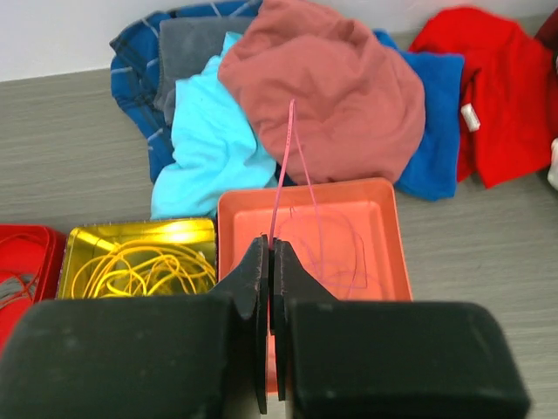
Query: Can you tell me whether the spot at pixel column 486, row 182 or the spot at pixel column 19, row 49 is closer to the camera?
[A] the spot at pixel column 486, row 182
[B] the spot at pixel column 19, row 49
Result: A
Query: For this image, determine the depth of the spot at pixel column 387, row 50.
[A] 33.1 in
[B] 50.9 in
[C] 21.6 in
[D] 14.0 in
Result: D
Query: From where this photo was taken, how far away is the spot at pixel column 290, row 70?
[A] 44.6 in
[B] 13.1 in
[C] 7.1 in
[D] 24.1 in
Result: B
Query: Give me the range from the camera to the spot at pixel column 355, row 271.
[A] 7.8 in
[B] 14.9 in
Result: B
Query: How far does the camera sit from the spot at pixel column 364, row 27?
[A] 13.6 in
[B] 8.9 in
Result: A
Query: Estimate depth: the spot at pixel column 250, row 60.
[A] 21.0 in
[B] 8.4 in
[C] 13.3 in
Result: C
